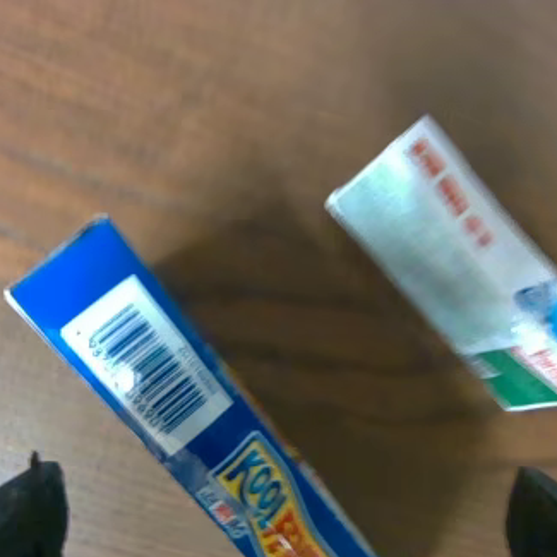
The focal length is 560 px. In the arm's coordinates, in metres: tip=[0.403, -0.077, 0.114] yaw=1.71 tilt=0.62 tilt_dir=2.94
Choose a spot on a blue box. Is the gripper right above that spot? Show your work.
Blue box: at (91, 300)
Spot straight below the gripper: (261, 487)
Gap right in the image ≈ -0.036 m
Gap up in the image ≈ 0.038 m
Image right, in the arm's axes = (cos(yaw), sin(yaw)) = (cos(1.71), sin(1.71)) = (-0.139, 0.990)
Image up, in the arm's axes = (-sin(yaw), cos(yaw)) = (-0.990, -0.139)
Move = gap right × image right + gap up × image up = -0.036 × (-0.139, 0.990) + 0.038 × (-0.990, -0.139) = (-0.033, -0.041) m
New position = tip + move = (0.403, -0.077) + (-0.033, -0.041) = (0.370, -0.118) m
Length of the move = √((-0.033)² + (-0.041)²) = 0.053 m
Lined up (within 0.02 m)? 0.053 ≥ 0.02, so no
